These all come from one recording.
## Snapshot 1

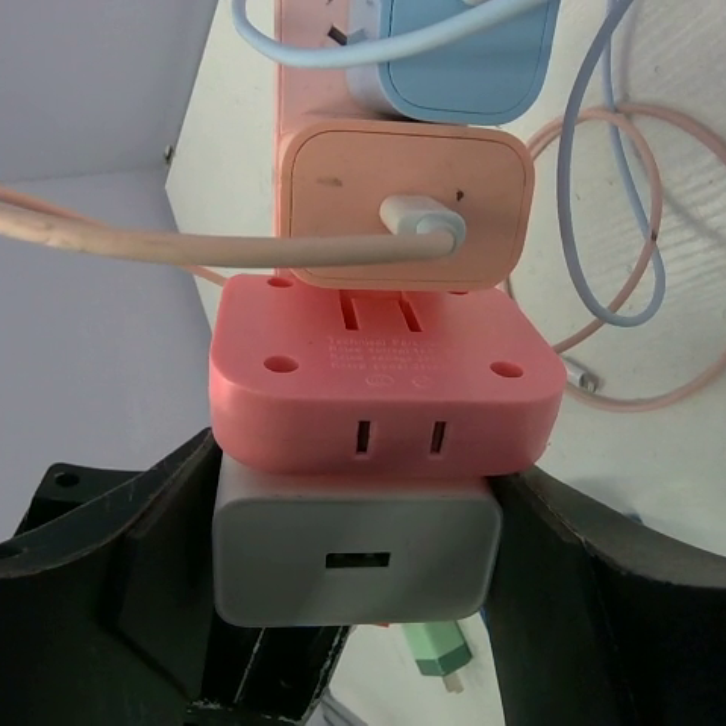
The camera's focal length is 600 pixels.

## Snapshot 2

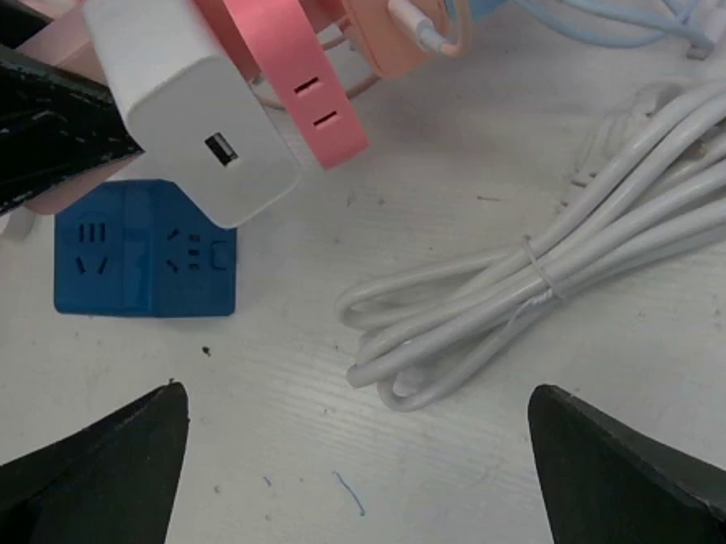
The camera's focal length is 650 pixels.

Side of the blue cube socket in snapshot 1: right.
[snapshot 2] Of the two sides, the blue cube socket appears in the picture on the left.
